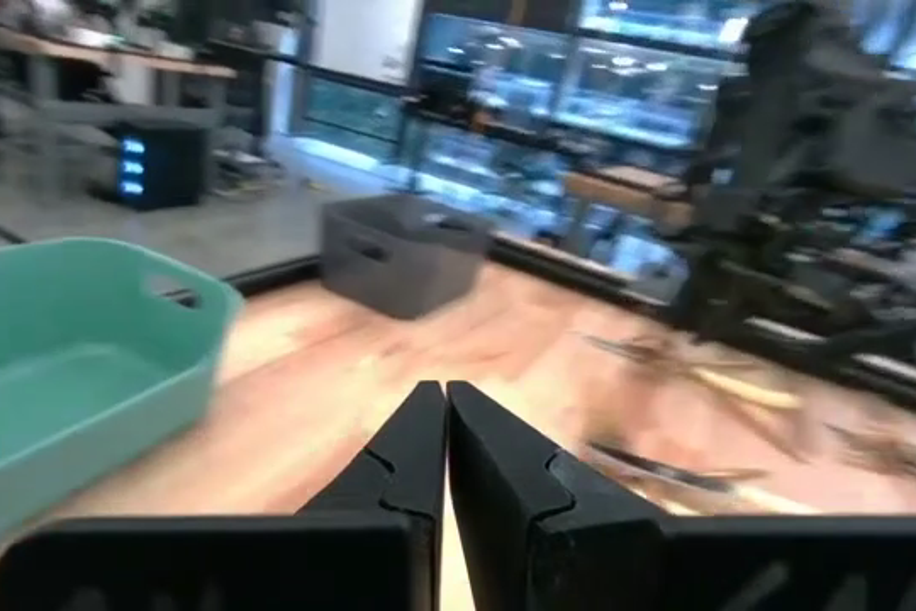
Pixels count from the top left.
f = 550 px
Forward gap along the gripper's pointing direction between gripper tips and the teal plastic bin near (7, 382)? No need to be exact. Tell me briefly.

Approximately 0.20 m.

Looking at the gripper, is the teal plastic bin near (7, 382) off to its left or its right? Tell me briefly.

Easy: left.

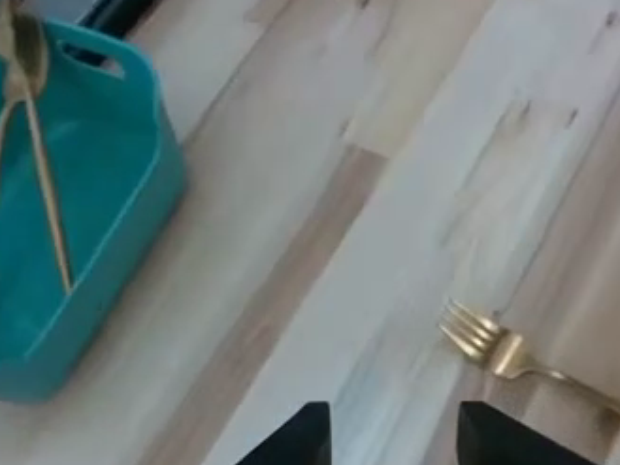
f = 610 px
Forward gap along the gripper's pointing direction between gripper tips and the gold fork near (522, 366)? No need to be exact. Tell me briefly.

Approximately 0.19 m.

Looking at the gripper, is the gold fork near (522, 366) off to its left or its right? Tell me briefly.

Easy: right.

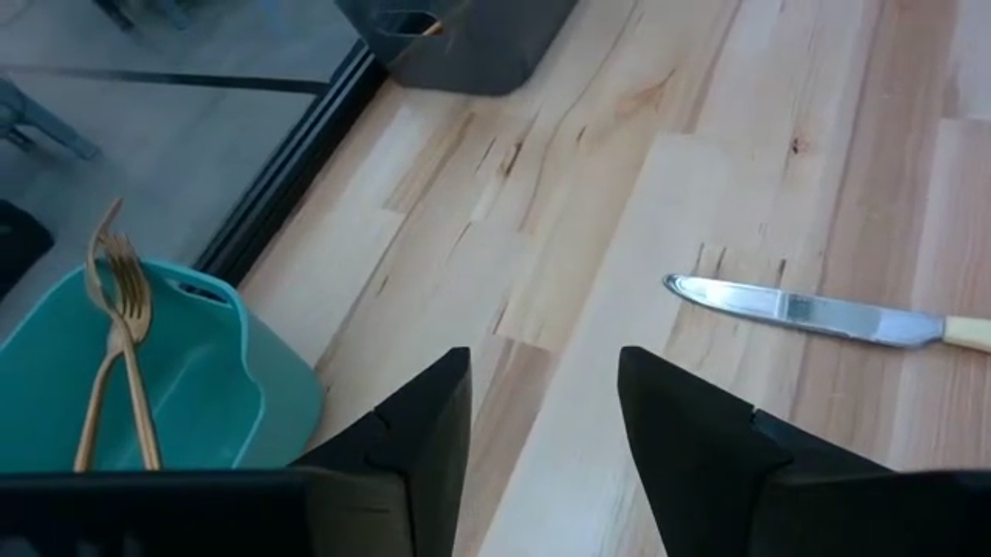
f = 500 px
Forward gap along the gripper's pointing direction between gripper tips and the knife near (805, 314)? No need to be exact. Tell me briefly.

Approximately 0.10 m.

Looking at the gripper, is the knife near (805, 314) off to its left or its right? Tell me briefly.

Easy: right.

